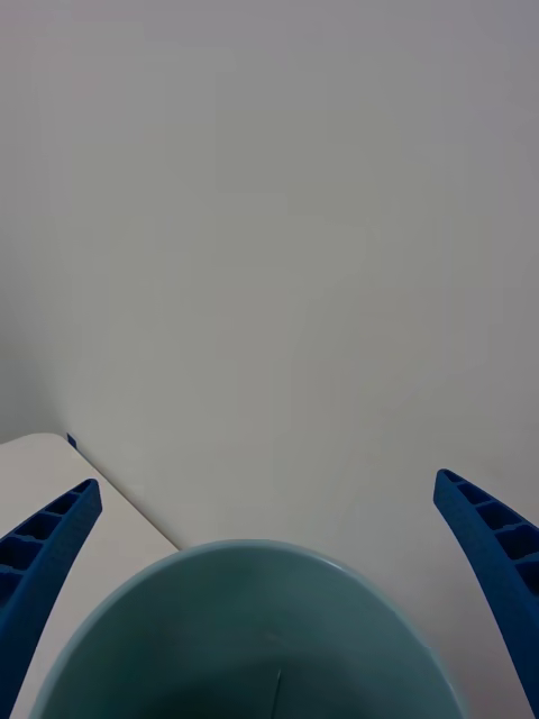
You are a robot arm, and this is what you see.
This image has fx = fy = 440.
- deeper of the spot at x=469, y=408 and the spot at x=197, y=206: The spot at x=197, y=206
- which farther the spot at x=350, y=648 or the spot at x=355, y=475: The spot at x=355, y=475
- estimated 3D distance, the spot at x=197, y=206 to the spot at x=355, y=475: 247mm
